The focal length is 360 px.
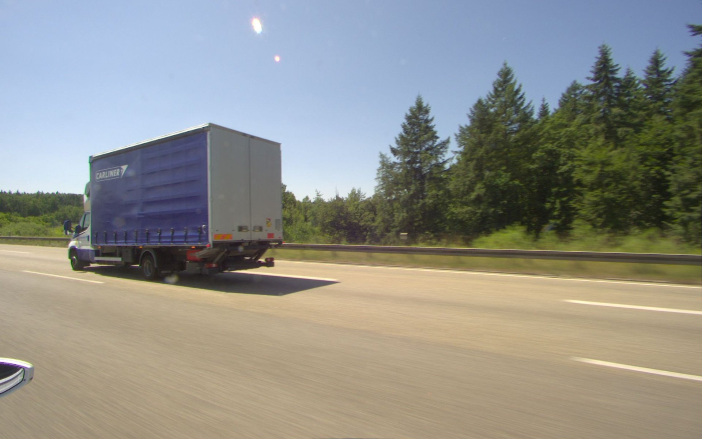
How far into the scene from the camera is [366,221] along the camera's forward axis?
219ft

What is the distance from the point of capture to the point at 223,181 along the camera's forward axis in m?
8.65

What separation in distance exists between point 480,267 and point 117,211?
1234 centimetres

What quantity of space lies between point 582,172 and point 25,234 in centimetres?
6328

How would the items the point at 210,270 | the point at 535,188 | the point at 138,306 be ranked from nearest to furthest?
the point at 138,306 → the point at 210,270 → the point at 535,188

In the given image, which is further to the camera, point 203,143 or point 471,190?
point 471,190

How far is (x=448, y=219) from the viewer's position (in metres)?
60.6

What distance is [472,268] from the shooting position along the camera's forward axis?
43.4ft

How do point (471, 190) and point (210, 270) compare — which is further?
point (471, 190)

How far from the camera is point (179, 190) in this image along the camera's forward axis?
31.5ft

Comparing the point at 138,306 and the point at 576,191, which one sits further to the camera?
the point at 576,191

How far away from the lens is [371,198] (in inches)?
2700

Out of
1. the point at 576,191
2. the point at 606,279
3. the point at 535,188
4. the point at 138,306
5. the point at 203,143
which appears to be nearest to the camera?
the point at 138,306

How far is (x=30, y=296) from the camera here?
7878 millimetres

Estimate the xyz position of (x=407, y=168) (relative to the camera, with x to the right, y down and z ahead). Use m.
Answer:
(8.46, -8.41, 53.87)

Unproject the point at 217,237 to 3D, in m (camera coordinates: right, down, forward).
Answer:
(-3.28, 0.26, 8.77)

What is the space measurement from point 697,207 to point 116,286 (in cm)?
4611

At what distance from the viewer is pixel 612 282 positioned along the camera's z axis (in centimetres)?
1042

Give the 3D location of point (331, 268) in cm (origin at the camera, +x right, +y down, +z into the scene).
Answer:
(-76, 154, 1368)

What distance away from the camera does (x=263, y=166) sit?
9045 millimetres

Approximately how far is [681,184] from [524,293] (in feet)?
130

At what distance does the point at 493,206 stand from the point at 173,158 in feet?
141

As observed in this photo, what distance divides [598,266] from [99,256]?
16810 mm
